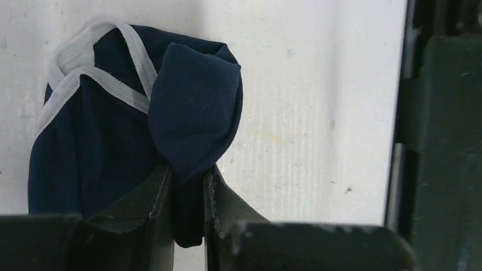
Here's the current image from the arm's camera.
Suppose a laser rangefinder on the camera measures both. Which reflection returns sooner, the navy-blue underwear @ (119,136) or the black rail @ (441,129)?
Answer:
the navy-blue underwear
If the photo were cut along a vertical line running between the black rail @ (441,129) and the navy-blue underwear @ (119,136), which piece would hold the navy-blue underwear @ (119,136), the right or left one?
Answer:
left
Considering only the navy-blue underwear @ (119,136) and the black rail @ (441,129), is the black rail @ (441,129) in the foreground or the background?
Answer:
the background
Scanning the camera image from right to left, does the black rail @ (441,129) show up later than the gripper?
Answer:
no
